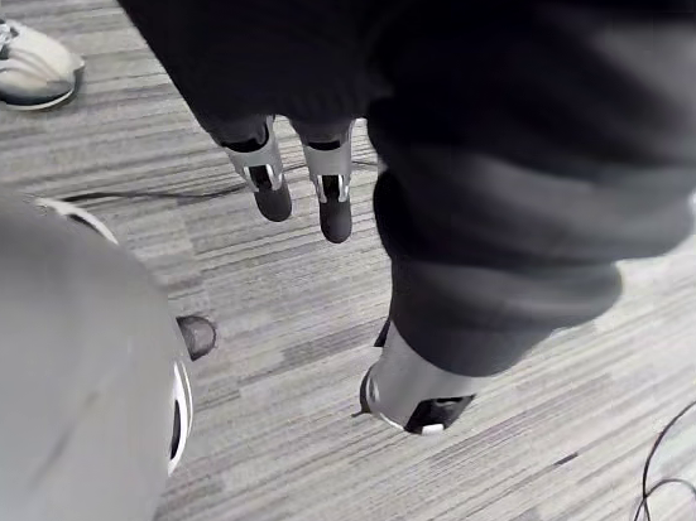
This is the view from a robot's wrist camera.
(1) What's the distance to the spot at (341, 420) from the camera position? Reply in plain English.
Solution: Its depth is about 25 inches.
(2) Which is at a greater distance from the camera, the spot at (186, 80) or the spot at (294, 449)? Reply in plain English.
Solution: the spot at (294, 449)
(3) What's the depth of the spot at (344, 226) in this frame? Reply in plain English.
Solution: It's about 8 inches away.
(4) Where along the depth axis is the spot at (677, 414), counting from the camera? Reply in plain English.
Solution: It's about 32 inches away.
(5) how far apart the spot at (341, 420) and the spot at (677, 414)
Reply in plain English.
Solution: Looks like 31 inches.
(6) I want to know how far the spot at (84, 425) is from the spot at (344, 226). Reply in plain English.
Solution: roughly 6 inches
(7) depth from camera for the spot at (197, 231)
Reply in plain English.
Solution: Its depth is about 25 inches.
